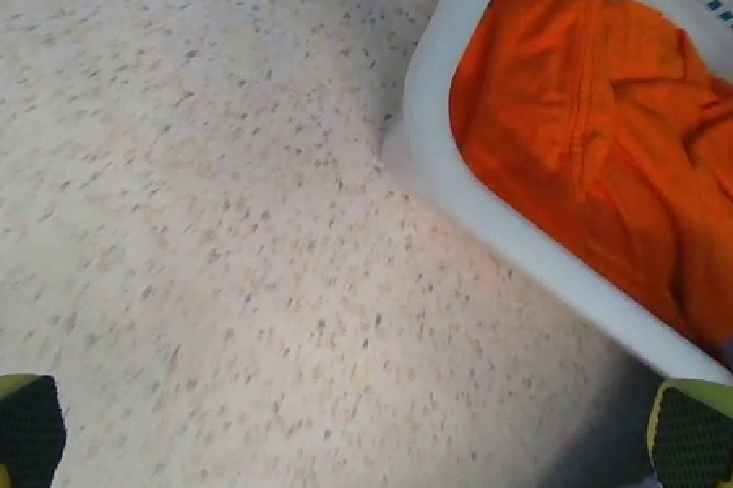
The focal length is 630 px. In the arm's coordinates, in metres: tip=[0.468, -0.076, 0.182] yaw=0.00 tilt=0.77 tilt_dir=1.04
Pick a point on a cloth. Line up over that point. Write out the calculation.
Cloth: pixel (686, 182)
Where the gripper would land: (162, 334)
Error right in the picture ~ 0.219 m
Error up in the picture ~ 0.066 m
Picture right, in the arm's axes = (cos(yaw), sin(yaw)) = (cos(0.00), sin(0.00)) = (1.000, 0.000)
Picture up, in the arm's axes = (-sin(yaw), cos(yaw)) = (0.000, 1.000)
Move = error right * picture right + error up * picture up = 0.219 * (1.000, 0.000) + 0.066 * (0.000, 1.000) = (0.219, 0.066) m
Goal = tip + move = (0.468, -0.076) + (0.219, 0.066) = (0.687, -0.010) m
Length of the move = sqrt(0.219**2 + 0.066**2) = 0.229 m
Lined up before moving (within 0.02 m)? 0.229 >= 0.02, so no
